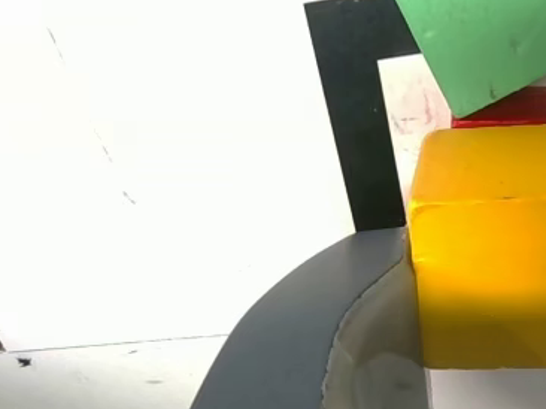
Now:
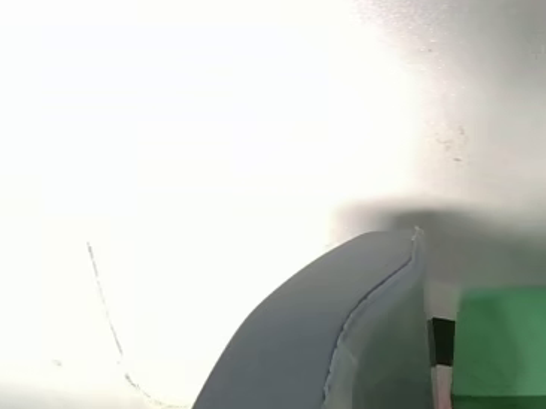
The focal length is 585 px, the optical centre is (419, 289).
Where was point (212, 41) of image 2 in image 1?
out of view
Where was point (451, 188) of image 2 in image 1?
out of view
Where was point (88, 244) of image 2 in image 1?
[46, 24]
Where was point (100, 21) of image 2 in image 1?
out of view
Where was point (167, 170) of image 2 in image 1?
out of view
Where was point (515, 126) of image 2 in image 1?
out of view
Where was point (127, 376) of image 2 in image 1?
[123, 191]
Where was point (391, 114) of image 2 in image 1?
out of view
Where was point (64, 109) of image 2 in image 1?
out of view
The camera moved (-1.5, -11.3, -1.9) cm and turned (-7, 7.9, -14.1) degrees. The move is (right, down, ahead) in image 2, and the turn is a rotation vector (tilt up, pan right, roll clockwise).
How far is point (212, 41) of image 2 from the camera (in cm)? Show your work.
Same point in image 1: out of view, so can't triangulate
Depth by eye ≈ 12.7 cm
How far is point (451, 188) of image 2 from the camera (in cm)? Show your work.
Same point in image 1: out of view, so can't triangulate
Depth by eye ≈ 14.2 cm
